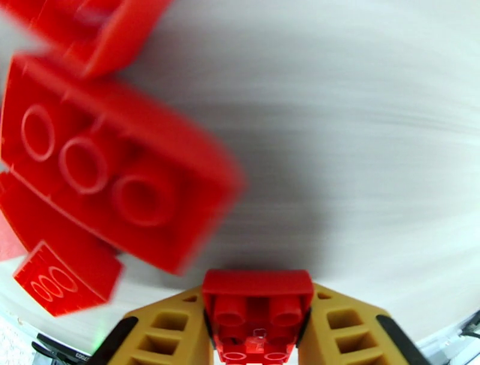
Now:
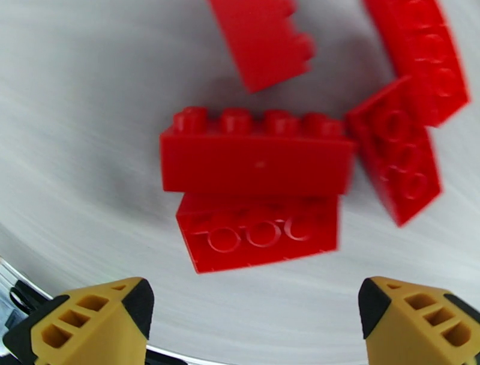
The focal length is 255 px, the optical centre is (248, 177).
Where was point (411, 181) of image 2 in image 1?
[127, 191]
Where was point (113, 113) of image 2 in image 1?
out of view
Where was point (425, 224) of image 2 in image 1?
[337, 210]
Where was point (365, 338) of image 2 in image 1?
on the gripper
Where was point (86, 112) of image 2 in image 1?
out of view
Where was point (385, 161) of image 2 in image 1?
[57, 185]
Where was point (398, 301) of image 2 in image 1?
on the gripper
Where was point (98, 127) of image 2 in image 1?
out of view
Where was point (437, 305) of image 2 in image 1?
on the gripper
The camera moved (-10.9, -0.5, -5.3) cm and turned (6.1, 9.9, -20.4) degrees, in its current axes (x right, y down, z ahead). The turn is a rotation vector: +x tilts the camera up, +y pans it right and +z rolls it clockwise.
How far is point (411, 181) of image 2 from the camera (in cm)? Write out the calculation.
Same point in image 1: (127, 191)
Lens distortion: too large to triangulate
Depth by eye ~ 9.7 cm
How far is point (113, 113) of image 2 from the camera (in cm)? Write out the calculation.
Same point in image 1: out of view, so can't triangulate
Depth by eye ~ 9.8 cm
